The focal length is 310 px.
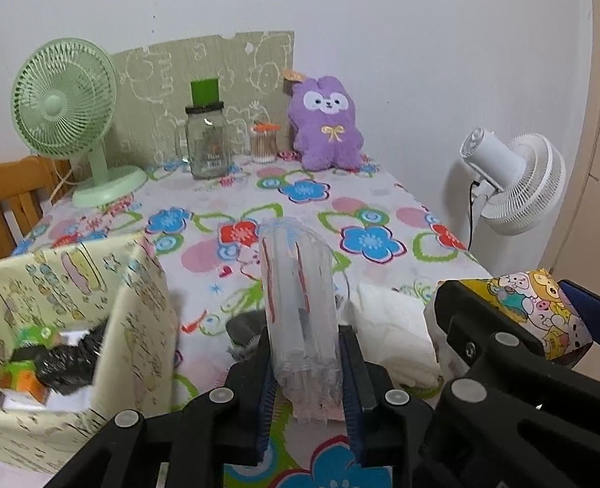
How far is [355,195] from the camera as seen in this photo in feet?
1.62

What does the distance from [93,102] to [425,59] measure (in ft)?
2.36

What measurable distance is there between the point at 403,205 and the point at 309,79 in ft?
1.17

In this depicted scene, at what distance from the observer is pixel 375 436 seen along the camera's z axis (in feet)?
0.21

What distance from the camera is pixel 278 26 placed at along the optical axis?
0.55 metres

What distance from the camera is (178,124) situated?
63.0 cm

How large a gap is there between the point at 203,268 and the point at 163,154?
450mm

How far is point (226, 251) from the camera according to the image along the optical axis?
1.202 feet

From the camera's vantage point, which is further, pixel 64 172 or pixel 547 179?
pixel 64 172

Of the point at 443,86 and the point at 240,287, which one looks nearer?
the point at 240,287

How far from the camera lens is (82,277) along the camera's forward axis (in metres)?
0.21

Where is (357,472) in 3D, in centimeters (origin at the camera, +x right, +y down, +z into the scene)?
(3.6, 14.5, 15.8)

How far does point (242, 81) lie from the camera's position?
60.8 centimetres

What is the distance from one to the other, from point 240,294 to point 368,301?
14.0cm

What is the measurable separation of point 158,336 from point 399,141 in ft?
2.39

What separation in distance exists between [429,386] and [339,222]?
261 mm

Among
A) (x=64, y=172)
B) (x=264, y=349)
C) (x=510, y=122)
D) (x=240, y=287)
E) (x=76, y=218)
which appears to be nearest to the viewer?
(x=264, y=349)

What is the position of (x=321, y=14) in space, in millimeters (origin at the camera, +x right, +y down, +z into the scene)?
(44, -502, 548)

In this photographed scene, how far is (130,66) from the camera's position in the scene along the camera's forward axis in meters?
0.53

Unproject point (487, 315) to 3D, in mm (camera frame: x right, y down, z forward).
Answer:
(58, 21, 82)

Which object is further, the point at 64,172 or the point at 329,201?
the point at 64,172

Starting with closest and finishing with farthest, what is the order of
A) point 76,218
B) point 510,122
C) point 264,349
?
point 264,349 → point 76,218 → point 510,122

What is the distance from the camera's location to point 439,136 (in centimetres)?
75.0
